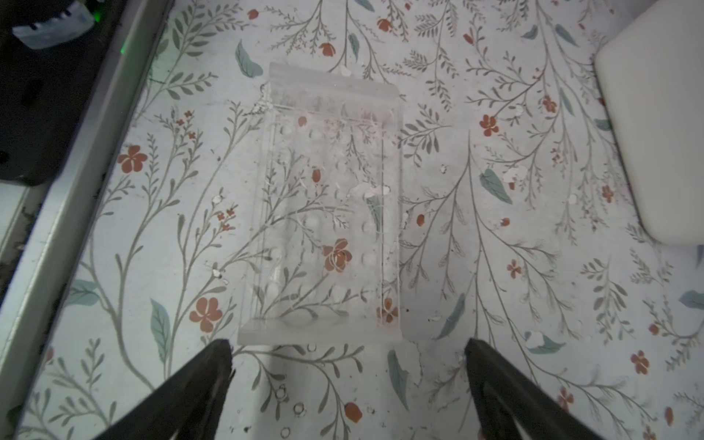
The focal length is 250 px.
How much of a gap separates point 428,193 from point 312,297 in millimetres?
104

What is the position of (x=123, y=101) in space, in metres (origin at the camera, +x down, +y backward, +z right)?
(-0.061, -0.143, -0.132)

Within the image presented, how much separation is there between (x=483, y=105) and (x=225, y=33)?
20.4 cm

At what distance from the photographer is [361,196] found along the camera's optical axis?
0.167 meters

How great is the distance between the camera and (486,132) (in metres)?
0.203

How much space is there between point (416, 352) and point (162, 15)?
26.2 centimetres

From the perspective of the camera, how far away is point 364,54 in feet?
0.626

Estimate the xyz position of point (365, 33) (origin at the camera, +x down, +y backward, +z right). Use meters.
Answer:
(-0.134, -0.195, 0.013)

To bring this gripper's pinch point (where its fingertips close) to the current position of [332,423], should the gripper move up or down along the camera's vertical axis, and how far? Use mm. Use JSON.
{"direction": "down", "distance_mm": 58}

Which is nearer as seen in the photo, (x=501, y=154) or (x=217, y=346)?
(x=217, y=346)

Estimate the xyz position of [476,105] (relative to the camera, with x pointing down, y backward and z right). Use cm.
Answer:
(-8.5, -20.6, 10.7)

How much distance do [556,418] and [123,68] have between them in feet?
0.773

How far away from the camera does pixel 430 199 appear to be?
0.178 m

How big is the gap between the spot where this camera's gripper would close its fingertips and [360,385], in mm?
65

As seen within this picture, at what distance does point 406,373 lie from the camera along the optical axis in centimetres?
15.0

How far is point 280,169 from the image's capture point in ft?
0.518

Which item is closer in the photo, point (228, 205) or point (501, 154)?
point (228, 205)

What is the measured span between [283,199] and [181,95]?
88 millimetres

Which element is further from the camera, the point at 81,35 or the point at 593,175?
the point at 593,175

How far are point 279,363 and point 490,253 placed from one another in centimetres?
15.7

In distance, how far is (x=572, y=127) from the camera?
227mm

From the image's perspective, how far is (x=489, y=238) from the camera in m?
0.182

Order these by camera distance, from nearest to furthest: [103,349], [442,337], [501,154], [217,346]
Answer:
[217,346], [103,349], [442,337], [501,154]

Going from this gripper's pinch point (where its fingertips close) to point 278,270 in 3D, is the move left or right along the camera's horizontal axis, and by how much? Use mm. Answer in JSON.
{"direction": "left", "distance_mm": 41}

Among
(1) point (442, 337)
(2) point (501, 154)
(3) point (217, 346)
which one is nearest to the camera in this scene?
(3) point (217, 346)

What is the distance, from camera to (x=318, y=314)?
145 mm

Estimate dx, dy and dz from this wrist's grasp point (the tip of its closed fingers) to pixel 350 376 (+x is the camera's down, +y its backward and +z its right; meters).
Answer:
(0.038, -0.048, 0.002)
